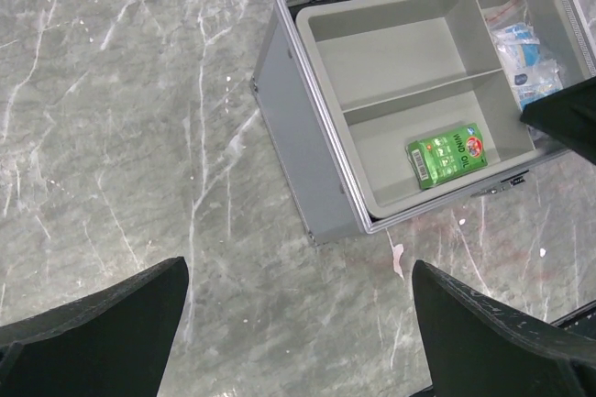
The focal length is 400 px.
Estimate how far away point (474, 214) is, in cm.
40.7
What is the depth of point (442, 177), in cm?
28.2
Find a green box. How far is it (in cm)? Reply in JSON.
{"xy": [446, 155], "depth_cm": 28.4}
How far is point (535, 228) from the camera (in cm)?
42.8
